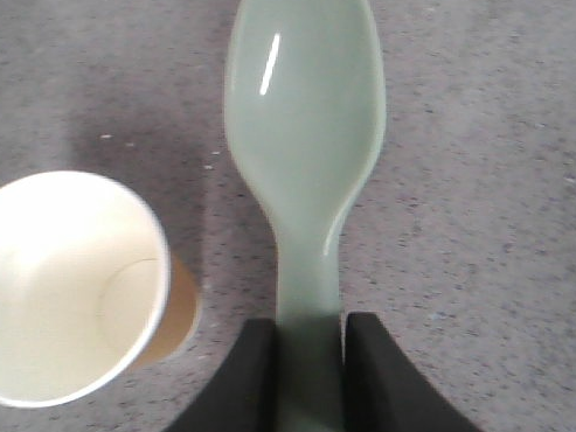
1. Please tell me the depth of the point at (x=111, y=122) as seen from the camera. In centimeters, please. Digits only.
38.5
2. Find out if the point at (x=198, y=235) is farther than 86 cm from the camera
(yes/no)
no
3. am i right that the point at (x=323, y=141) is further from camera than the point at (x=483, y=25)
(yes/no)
no
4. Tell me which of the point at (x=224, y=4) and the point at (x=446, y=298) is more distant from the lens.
point at (x=224, y=4)
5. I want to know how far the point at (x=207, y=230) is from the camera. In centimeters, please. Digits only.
36.1
